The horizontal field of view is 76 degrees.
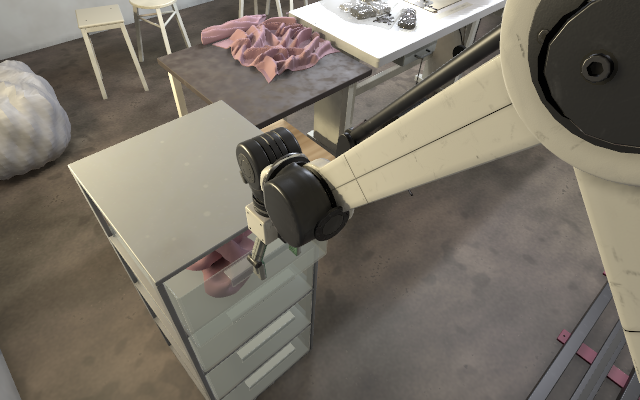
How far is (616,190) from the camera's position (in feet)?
0.580

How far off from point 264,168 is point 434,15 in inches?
61.91

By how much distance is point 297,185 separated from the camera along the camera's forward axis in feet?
1.599

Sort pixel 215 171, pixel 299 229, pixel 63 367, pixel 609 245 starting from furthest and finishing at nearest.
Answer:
1. pixel 63 367
2. pixel 215 171
3. pixel 299 229
4. pixel 609 245

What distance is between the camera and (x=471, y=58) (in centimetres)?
32.4

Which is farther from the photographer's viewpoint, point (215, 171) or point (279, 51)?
point (279, 51)

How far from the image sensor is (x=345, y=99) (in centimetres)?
157.6

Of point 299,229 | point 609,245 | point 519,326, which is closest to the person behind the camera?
point 609,245

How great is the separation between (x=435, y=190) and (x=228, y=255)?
57.18 inches

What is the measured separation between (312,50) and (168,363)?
1271 mm

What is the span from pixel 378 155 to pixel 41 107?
2.080m

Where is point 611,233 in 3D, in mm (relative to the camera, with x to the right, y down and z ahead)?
(133, 15, 187)

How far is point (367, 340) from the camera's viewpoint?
1.549 m

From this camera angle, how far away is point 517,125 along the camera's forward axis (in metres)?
0.258

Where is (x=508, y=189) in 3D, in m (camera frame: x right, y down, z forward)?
(0.988, -0.055, 2.139)

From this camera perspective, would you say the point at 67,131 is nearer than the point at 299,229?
No

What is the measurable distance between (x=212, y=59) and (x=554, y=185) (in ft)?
5.999

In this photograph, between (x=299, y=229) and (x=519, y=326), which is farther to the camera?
(x=519, y=326)

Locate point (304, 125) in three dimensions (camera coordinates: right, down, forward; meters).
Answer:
(-0.093, -0.446, 2.444)

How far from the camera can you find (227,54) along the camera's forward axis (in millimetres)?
1574

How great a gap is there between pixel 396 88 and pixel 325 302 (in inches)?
66.51

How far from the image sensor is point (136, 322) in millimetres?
1561

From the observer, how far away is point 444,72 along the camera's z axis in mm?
350
